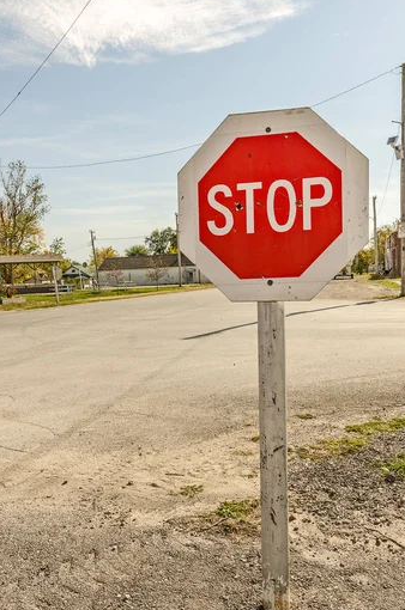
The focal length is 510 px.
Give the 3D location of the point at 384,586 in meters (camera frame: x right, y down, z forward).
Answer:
(0.81, 1.26, 2.25)

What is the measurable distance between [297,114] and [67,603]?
225 centimetres

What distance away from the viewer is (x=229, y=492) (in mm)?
3282

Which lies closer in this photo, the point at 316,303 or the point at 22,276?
the point at 316,303

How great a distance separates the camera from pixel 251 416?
5.10m

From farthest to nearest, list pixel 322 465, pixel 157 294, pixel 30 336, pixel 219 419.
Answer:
pixel 157 294 → pixel 30 336 → pixel 219 419 → pixel 322 465

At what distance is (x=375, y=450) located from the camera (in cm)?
389

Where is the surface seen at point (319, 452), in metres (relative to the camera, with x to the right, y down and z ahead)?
(0.89, 1.13, 3.89)

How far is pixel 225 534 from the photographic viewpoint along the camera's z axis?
8.96 feet

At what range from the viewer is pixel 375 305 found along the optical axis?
60.1 ft

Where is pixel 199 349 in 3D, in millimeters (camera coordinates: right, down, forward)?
(-57, 842, 9553)

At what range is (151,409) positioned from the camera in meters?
5.51

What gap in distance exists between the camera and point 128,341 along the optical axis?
1118 centimetres

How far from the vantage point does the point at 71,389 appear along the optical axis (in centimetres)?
665

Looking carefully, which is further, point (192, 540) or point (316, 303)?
point (316, 303)

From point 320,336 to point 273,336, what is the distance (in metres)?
8.86

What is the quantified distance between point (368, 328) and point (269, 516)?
33.5 feet

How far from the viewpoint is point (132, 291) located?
168ft

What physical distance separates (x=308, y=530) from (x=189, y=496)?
32.5 inches

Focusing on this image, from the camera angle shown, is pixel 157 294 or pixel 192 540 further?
pixel 157 294

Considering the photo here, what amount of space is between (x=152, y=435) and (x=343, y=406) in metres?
2.05

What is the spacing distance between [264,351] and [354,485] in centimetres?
173

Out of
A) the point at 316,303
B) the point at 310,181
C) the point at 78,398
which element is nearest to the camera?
the point at 310,181
